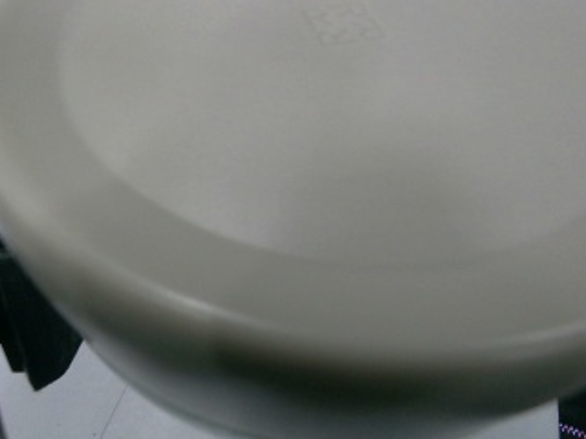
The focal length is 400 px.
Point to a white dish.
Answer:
[326, 183]

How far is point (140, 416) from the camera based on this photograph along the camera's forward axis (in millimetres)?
184

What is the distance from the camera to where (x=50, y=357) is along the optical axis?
7.8cm

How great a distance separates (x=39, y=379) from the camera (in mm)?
77

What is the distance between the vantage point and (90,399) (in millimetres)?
187

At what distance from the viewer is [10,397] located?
185 mm

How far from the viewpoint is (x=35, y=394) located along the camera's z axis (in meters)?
0.186
